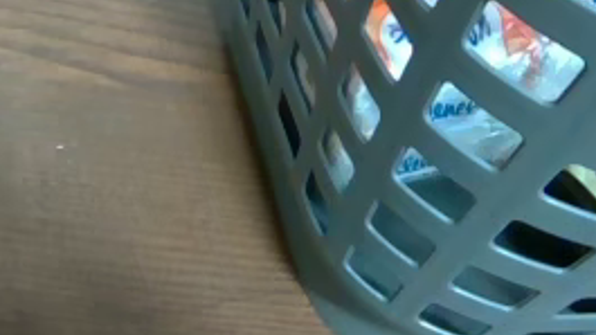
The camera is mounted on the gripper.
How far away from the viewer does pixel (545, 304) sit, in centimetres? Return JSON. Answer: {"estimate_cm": 22.7}
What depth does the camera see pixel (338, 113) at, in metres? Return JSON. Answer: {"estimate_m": 0.218}
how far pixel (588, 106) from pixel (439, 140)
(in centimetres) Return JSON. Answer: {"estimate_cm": 3.4}
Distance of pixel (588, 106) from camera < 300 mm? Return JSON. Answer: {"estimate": true}
